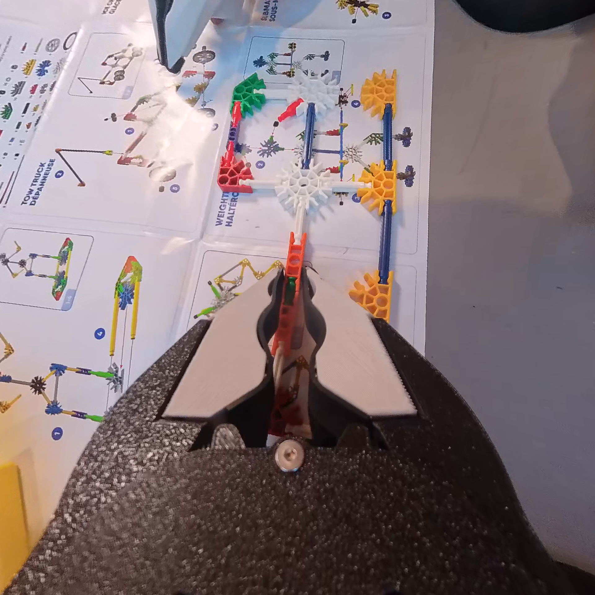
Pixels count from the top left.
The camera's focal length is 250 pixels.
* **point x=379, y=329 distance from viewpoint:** 9.2cm.
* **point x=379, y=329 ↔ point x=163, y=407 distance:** 7.2cm.
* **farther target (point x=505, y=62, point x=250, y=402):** Point x=505, y=62.
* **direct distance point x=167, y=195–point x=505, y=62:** 25.9cm.
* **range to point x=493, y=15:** 18.2cm.
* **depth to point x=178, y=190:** 17.5cm.
